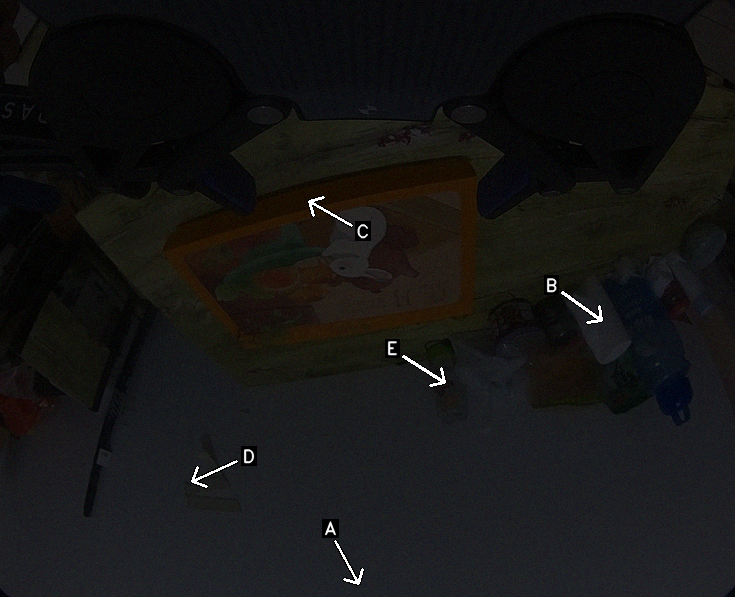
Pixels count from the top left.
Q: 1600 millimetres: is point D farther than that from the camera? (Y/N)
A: N
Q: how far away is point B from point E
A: Approx. 326 millimetres
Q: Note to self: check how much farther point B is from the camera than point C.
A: Approx. 150 millimetres
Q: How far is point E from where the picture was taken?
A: Approx. 647 millimetres
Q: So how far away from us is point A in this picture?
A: Approx. 485 millimetres
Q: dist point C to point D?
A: Approx. 744 millimetres
